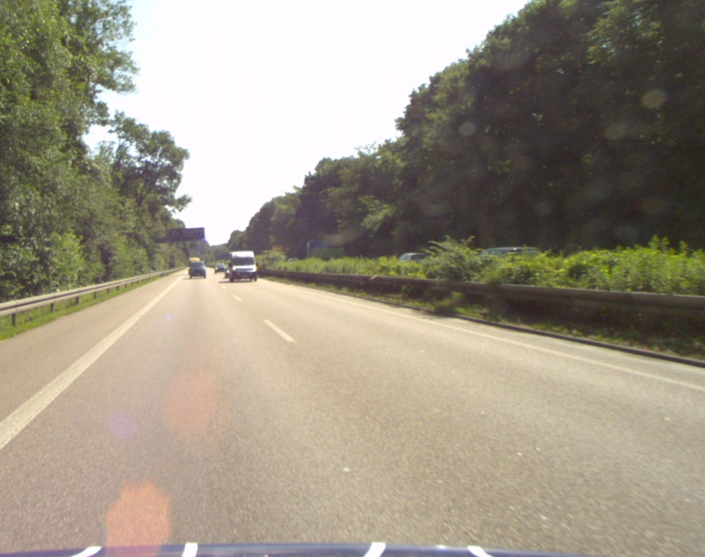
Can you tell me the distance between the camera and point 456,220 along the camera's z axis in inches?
2093

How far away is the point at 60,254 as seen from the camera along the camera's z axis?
20.9 m

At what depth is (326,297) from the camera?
78.6 feet

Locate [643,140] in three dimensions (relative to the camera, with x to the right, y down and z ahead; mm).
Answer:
(16419, -8418, 39772)

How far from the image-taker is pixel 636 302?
33.9ft

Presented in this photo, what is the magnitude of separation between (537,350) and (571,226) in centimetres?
3305

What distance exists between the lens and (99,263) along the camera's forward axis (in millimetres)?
30220

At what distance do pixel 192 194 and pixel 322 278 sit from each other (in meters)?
48.4

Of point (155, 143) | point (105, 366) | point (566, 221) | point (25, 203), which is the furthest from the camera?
point (155, 143)

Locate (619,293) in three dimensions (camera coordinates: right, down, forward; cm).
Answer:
(421, 23, 1113)

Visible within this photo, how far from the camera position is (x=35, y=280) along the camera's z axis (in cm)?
1964

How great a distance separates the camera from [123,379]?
7.64 meters

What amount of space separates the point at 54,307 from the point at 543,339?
14018mm

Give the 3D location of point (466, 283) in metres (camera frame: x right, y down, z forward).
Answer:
(2.72, 0.13, 16.39)

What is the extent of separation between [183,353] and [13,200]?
26.1ft

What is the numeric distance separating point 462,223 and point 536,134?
12.9 m

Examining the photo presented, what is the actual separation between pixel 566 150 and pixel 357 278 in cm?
2334

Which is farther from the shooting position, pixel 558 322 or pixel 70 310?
pixel 70 310

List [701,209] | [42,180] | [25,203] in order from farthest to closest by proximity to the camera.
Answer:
[701,209], [42,180], [25,203]

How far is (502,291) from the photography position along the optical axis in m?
14.0

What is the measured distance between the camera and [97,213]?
31456 mm

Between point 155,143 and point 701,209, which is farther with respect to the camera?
point 155,143
